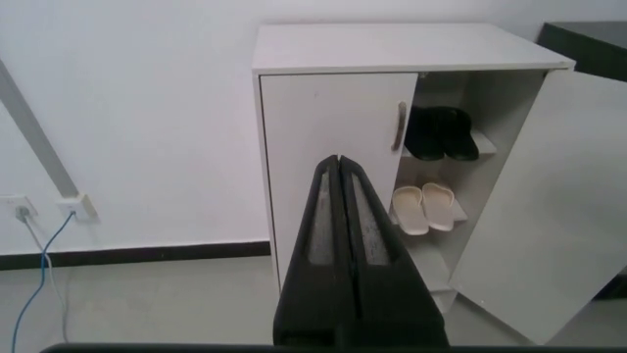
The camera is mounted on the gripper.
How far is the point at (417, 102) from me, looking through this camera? 69.4 cm
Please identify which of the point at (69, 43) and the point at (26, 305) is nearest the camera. The point at (69, 43)
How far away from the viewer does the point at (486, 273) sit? 65.6 cm
